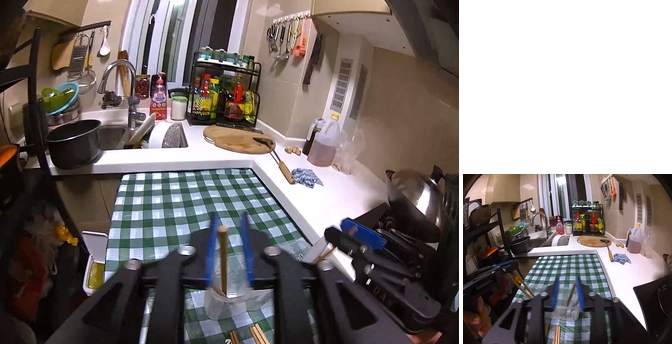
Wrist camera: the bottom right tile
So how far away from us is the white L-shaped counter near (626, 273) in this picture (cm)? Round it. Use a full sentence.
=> The distance from the camera to the white L-shaped counter near (626, 273) is 34 cm.
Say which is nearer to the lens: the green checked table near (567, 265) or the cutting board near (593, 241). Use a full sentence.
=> Between the green checked table near (567, 265) and the cutting board near (593, 241), the one more in the foreground is the green checked table.
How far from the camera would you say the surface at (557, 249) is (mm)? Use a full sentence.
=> Measured from the camera, the surface at (557, 249) is 659 mm away.
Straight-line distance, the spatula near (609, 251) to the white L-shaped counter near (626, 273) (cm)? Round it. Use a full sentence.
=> A straight line from the spatula near (609, 251) to the white L-shaped counter near (626, 273) would be 22 cm long.
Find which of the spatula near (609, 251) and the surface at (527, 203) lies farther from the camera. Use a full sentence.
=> Given the spatula near (609, 251) and the surface at (527, 203), the farther one from the lens is the surface at (527, 203).
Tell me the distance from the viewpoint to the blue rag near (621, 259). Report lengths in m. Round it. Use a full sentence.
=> The z-distance from the camera to the blue rag near (621, 259) is 0.42 m.
